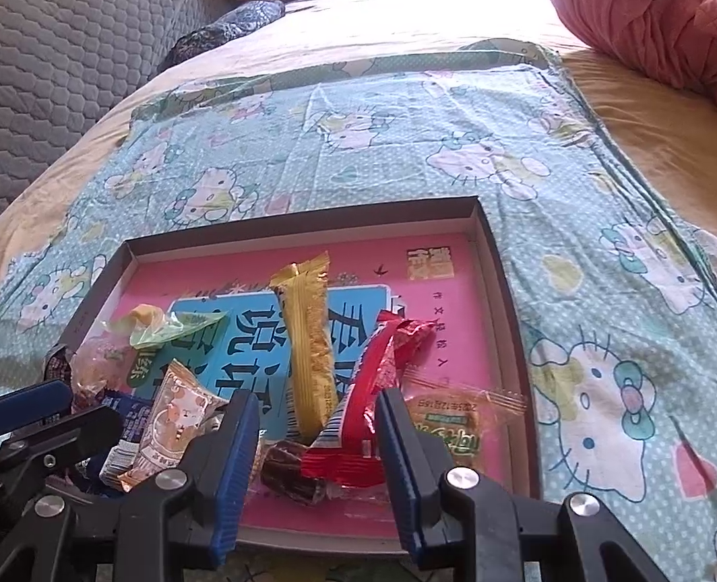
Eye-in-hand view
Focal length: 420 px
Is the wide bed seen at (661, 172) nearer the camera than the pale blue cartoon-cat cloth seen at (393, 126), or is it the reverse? The wide bed, by the look of it.
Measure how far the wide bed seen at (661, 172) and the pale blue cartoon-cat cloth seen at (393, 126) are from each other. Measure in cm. Straight line: 29.8 centimetres.
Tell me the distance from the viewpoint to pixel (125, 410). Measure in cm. Looks like 20.3 centimetres.
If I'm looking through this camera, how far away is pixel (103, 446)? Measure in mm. Roughly 135 millimetres.
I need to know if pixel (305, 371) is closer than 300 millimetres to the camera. Yes.
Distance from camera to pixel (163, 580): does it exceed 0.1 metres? No.
